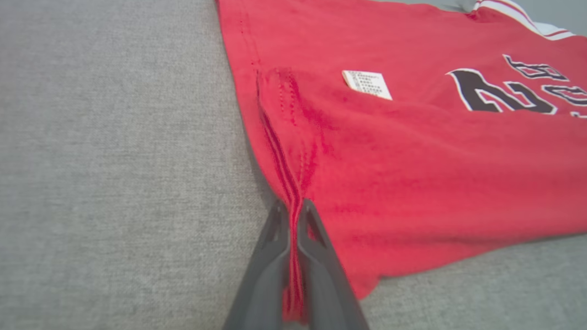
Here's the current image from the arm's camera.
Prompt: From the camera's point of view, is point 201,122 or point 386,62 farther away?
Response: Point 386,62.

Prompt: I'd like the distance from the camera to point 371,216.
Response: 4.3 in.

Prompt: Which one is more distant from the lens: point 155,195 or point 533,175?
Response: Point 533,175.

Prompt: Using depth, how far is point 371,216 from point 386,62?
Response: 4.6 in.

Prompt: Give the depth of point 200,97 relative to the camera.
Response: 5.4 in.

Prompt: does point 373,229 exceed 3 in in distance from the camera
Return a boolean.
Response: True

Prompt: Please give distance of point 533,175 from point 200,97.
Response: 6.8 in.

